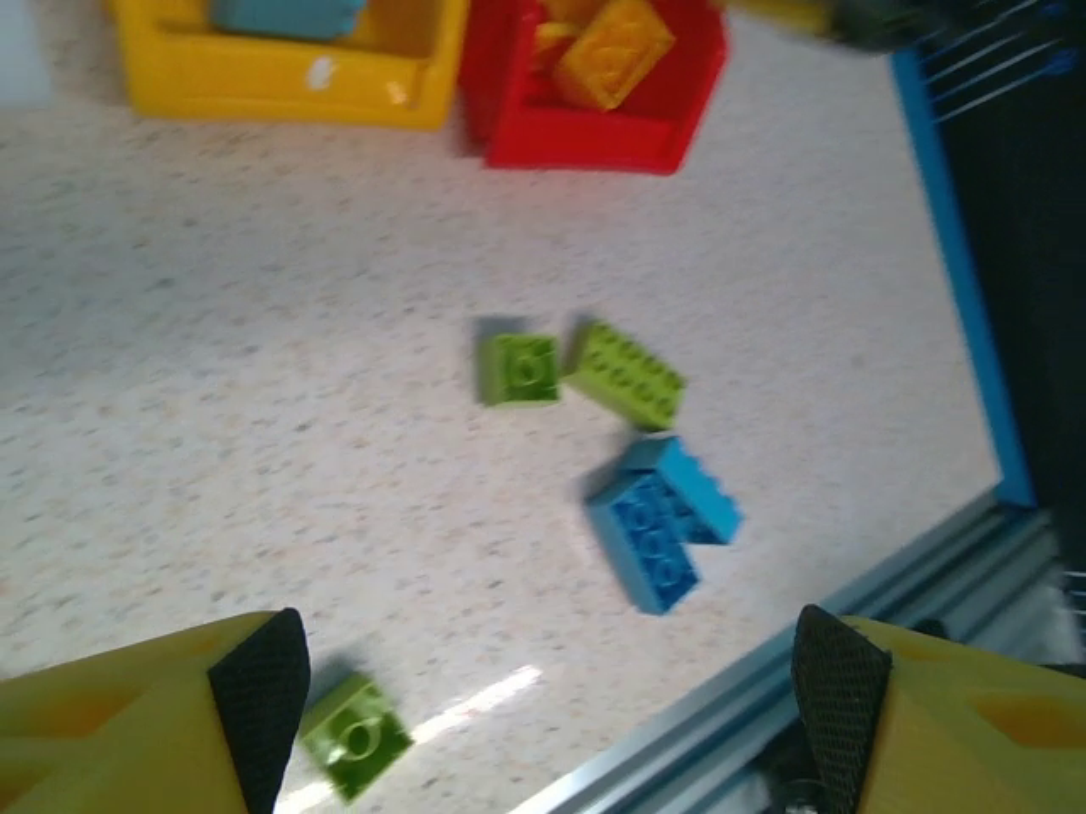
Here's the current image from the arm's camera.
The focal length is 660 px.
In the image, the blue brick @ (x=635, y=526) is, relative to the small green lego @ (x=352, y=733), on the right.
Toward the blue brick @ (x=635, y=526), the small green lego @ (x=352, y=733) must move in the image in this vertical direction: up.
